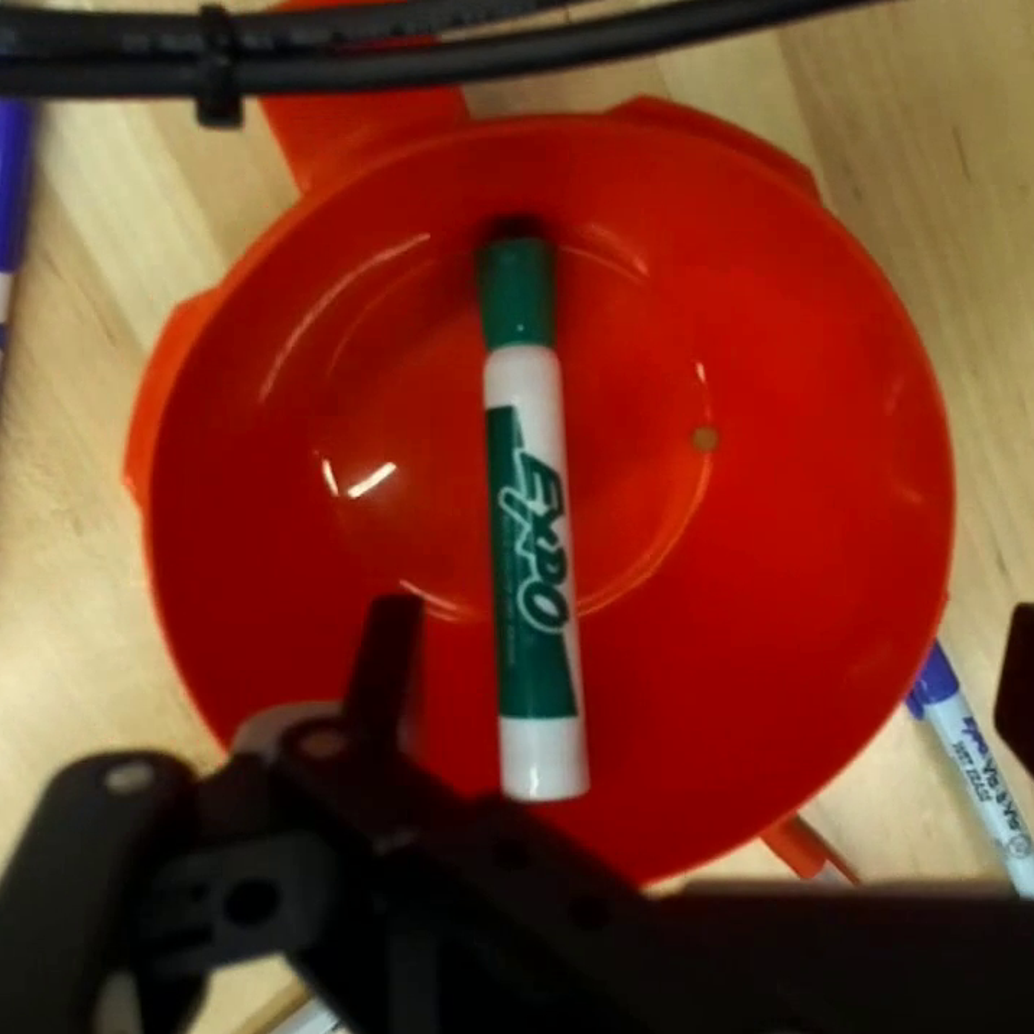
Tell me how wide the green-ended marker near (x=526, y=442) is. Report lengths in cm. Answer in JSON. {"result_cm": 1.6}
